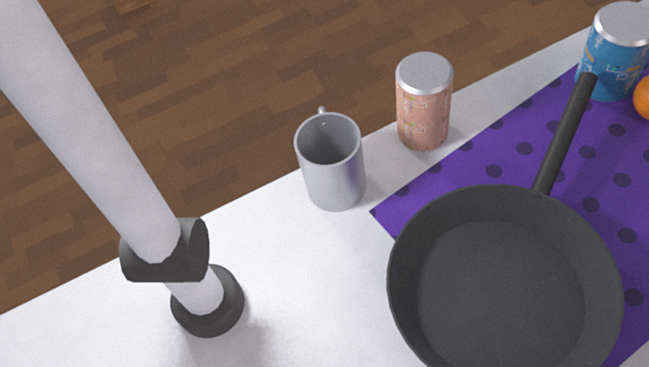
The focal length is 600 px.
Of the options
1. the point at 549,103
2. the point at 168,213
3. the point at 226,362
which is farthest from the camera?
the point at 549,103

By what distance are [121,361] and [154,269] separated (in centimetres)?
19.9

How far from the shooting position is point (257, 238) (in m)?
0.742

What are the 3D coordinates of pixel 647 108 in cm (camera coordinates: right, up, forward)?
(39.2, 9.2, 73.0)

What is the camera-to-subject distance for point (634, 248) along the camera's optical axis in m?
0.676

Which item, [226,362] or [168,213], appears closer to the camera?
[168,213]

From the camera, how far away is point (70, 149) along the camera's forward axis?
0.403m

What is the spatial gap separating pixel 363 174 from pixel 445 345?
21.9 centimetres

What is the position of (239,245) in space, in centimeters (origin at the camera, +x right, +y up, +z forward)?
(-10.4, -7.7, 73.9)

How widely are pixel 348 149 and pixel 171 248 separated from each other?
0.944 ft

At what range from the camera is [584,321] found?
0.637m

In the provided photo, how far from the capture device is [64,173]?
203.5cm

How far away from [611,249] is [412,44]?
157.3cm

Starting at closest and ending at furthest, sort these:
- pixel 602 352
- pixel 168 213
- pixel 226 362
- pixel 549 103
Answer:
pixel 168 213
pixel 602 352
pixel 226 362
pixel 549 103

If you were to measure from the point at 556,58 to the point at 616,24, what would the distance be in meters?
0.128

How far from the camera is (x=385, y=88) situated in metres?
2.056

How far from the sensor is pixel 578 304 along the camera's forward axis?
64.7cm

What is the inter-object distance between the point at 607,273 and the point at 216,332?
16.70 inches

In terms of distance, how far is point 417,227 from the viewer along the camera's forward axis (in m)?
0.685

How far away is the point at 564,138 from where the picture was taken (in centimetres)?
69.3

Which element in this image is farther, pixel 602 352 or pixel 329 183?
pixel 329 183

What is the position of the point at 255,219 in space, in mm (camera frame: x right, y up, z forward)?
(-87, -45, 757)
